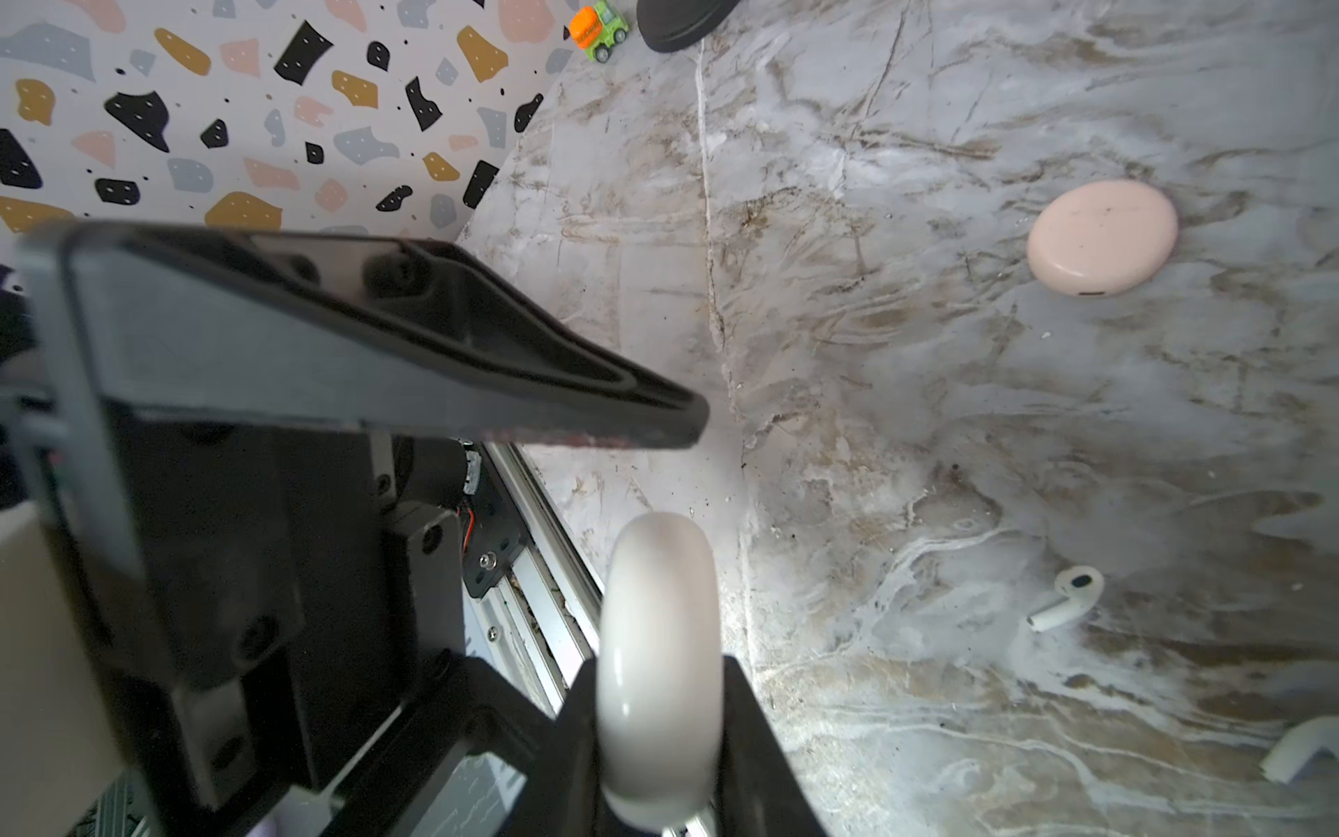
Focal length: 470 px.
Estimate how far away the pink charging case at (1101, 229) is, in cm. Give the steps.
Actual size ≈ 4.8 cm
Edge pixels: (1098, 181), (1107, 294)
Size in the image = √((1107 - 1098)² + (294 - 181)²) = 113 px
Depth = focal length × actual size / size in the image = 470 × 4.8 / 113 = 20.0 cm
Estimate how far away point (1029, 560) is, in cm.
20.6
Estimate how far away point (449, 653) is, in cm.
14.5
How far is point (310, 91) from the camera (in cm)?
46.0
